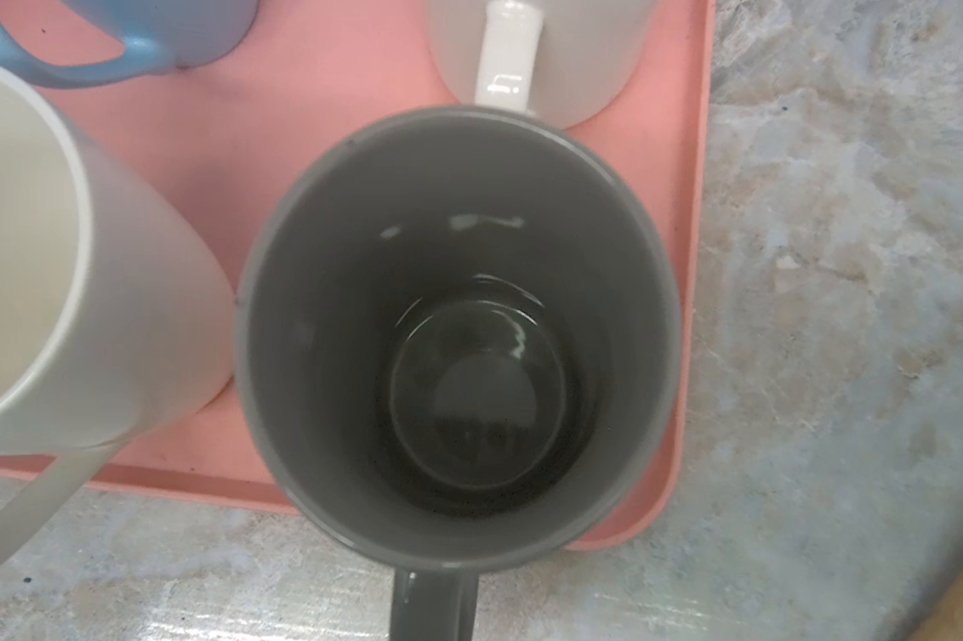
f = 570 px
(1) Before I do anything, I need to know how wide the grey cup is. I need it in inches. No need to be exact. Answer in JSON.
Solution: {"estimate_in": 3}
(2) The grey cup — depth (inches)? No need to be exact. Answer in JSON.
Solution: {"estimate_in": 8}
